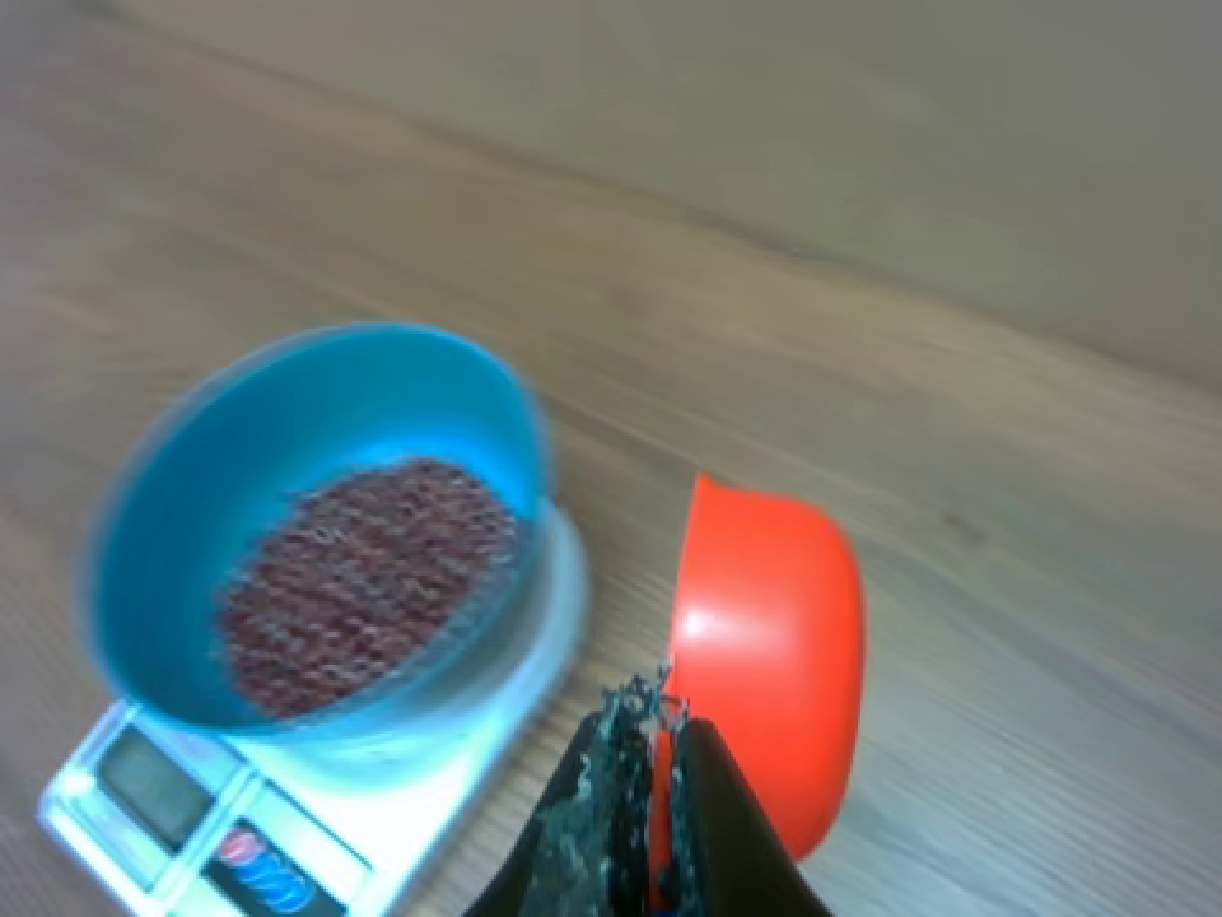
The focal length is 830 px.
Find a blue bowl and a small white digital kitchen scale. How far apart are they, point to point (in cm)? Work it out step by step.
Blue bowl: pixel (357, 396), depth ≈ 35.8 cm
Small white digital kitchen scale: pixel (215, 826), depth ≈ 31.6 cm
Offset in the image plane ≈ 17.4 cm
Depth offset = 35.8 - 31.6 = 4.2 cm
Distance = √(offset in the image plane² + depth offset²) = √(17.4² + 4.2²) = 17.9 cm
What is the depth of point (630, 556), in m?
0.38
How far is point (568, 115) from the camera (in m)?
0.52
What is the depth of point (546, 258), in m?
0.52
